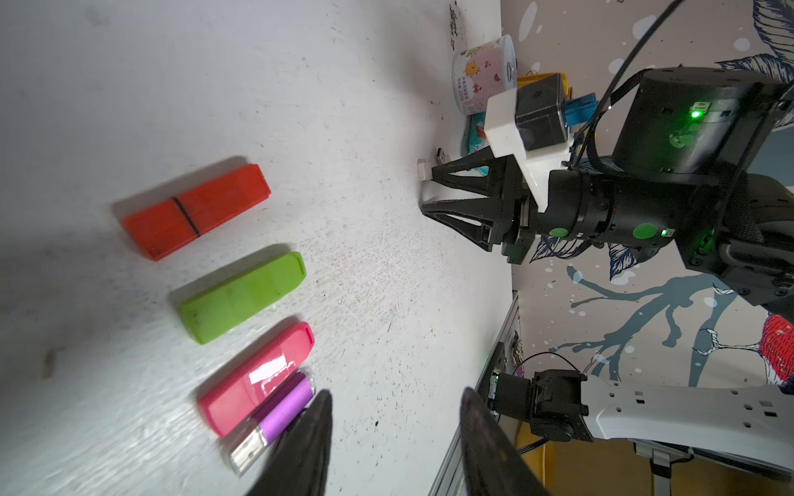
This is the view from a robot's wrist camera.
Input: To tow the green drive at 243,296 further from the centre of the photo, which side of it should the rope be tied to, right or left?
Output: left
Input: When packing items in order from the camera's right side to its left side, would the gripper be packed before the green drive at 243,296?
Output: yes
